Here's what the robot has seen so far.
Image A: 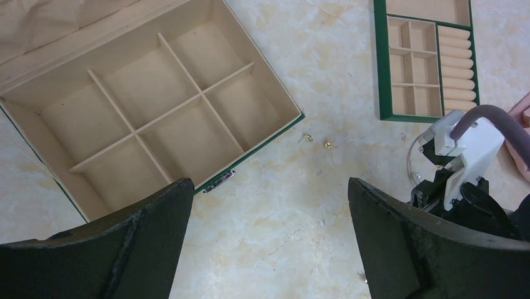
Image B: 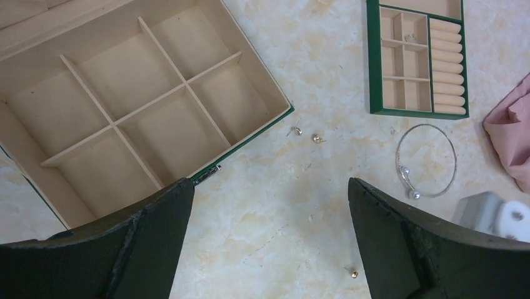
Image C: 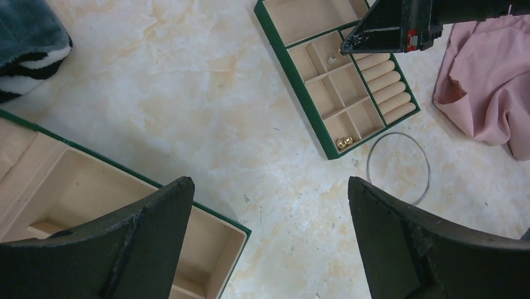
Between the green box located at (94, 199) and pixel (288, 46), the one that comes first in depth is the green box located at (94, 199).
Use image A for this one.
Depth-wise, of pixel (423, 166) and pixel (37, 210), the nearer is pixel (37, 210).
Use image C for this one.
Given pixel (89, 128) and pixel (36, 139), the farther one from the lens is pixel (89, 128).
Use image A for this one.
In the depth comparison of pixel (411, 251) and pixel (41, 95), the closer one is pixel (411, 251).
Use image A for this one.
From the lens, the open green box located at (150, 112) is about 0.306 m away.
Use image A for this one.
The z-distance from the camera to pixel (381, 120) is 0.379 m.
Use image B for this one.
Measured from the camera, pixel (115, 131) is 0.254 m away.
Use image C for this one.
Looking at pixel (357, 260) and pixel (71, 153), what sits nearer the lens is pixel (71, 153).
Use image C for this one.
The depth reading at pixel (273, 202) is 0.317 m.
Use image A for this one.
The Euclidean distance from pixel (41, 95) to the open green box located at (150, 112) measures 0.099 m.
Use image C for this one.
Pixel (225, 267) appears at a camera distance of 0.246 m.
